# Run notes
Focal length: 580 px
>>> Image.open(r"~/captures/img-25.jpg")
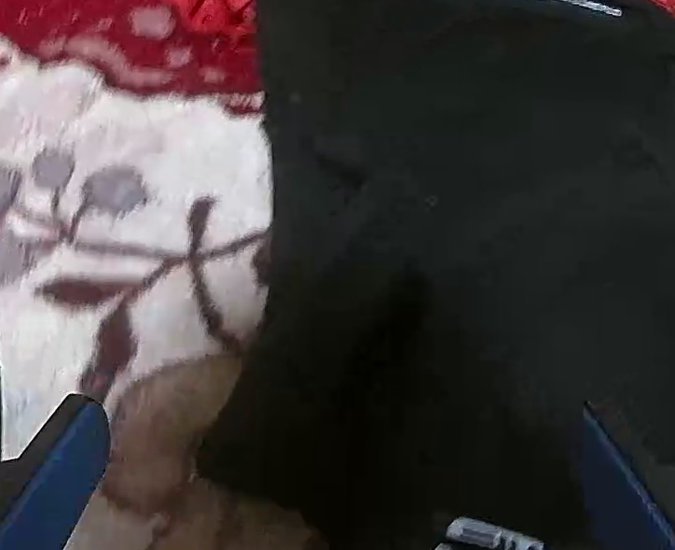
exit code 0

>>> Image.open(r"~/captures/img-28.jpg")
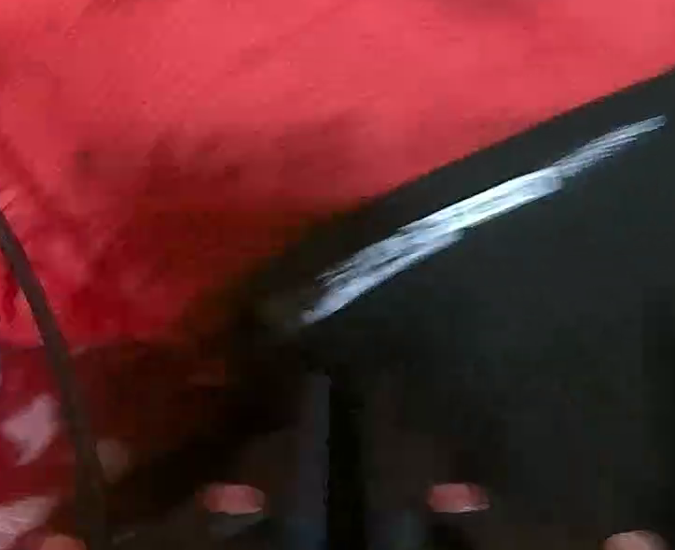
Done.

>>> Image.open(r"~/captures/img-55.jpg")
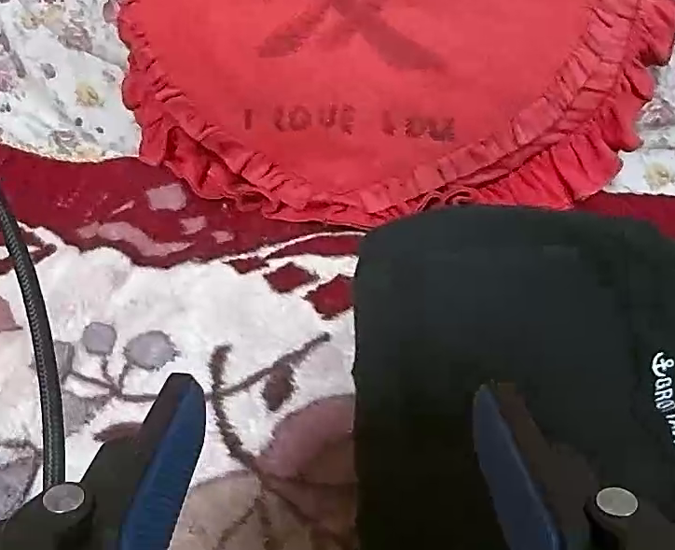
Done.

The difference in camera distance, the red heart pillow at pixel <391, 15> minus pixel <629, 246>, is 10.2 cm.
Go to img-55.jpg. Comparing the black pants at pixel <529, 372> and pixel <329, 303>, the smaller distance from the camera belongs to the black pants at pixel <529, 372>.
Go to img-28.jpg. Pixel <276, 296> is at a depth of 14.7 cm.
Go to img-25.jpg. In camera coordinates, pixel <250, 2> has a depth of 27.7 cm.
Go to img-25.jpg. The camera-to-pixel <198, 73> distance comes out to 25.8 cm.
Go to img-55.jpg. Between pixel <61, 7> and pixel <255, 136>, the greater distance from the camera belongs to pixel <61, 7>.
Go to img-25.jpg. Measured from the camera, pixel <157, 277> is 18.3 cm away.
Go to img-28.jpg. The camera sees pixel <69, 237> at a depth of 13.5 cm.
